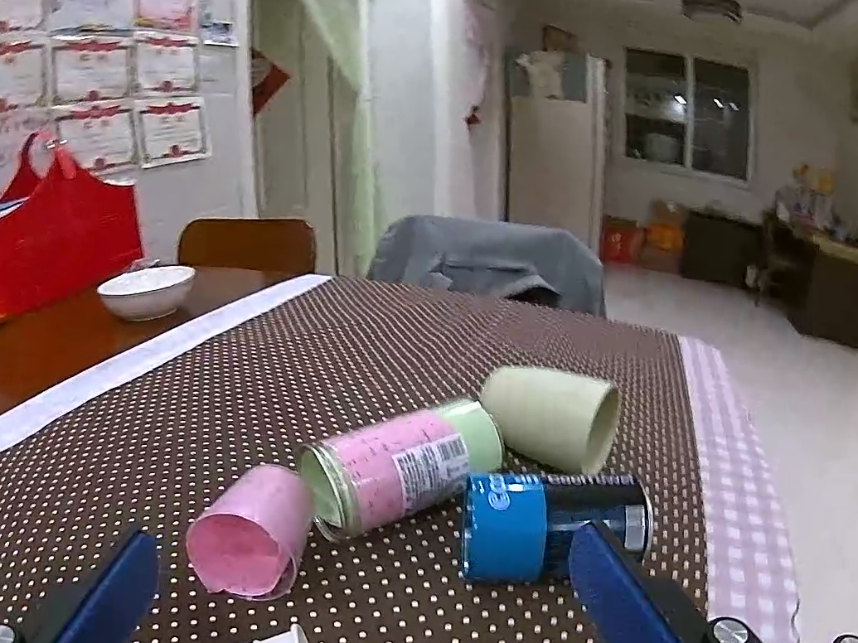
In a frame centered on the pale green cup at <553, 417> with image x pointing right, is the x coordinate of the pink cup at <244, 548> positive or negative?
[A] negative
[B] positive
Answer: A
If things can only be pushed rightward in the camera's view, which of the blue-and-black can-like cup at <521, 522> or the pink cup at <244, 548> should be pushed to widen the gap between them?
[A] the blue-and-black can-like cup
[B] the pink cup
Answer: A
